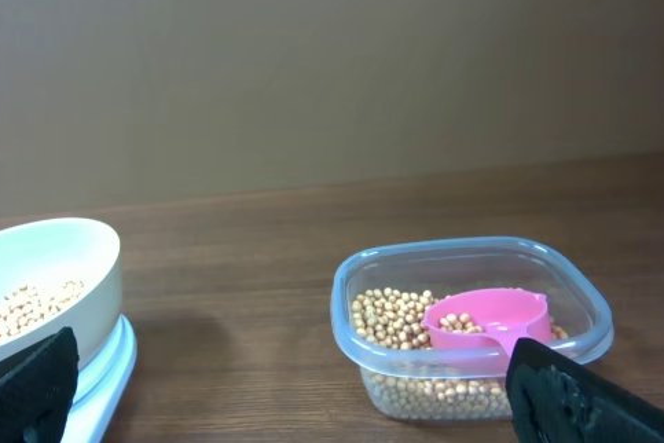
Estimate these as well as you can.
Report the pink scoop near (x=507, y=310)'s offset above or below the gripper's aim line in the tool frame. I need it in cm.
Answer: down 12.6 centimetres
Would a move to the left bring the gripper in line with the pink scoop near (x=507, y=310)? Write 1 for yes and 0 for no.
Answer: 0
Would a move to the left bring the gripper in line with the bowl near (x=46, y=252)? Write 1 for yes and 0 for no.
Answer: 1
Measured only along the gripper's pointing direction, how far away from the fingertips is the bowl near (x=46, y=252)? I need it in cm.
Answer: 25.4 centimetres
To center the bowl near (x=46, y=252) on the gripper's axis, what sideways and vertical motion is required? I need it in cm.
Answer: left 21.6 centimetres, then down 13.3 centimetres
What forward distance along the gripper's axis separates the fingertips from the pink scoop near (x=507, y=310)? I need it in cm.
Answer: 17.1 centimetres
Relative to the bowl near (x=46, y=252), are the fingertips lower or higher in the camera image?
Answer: lower
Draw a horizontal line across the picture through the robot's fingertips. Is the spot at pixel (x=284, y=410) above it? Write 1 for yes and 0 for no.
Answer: 0
